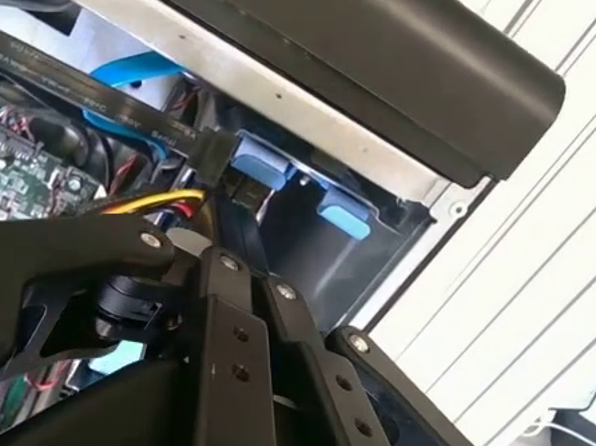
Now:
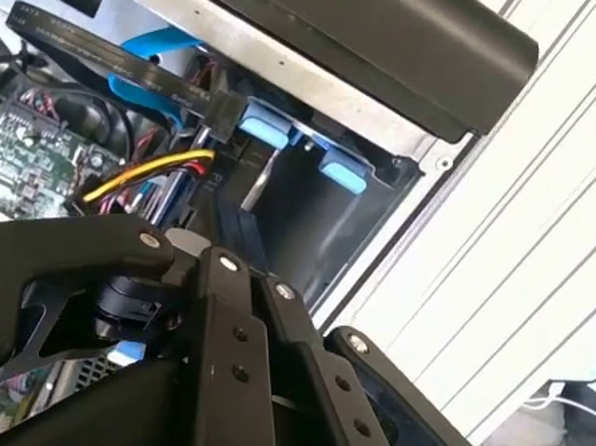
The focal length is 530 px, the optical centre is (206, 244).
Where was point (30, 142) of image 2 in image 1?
[2, 163]
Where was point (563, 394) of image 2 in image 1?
[554, 421]
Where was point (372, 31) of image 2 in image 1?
[381, 62]
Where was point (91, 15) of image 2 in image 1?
[66, 33]
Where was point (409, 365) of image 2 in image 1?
hidden
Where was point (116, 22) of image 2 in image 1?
[94, 41]
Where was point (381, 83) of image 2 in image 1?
[390, 120]
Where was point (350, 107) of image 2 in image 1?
[355, 146]
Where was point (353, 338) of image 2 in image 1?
on the gripper
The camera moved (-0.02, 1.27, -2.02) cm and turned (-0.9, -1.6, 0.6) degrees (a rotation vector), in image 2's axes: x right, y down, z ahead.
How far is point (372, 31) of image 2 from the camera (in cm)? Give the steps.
Same point in image 1: (381, 62)
Lens distortion: small
Without the rotation = (381, 62) rotated by (0.9, 1.6, -0.6) degrees = (397, 49)
Shift in x = 397 - 372 = 25 px
Pixels from centre = 397 - 206 = 191 px
Depth = (focal length × move right - pixels from centre × move ahead) / shift = (530 × (-0.02) - 191 × (-2.02)) / 25 = (-10.6 - (-385.82)) / 25 = 375.22 / 25 = 15.0 cm
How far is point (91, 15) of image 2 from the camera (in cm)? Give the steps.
Same point in image 1: (66, 33)
Lens distortion: small
Without the rotation = (66, 33) rotated by (0.9, 1.6, -0.6) degrees = (79, 26)
Shift in x = 79 - 91 = -12 px
Pixels from centre = 79 - 206 = -127 px
Depth = (focal length × move right - pixels from centre × move ahead) / shift = (530 × (-0.02) - (-127) × (-2.02)) / (-12) = (-10.6 - 256.54) / (-12) = -267.14 / (-12) = 22.3 cm
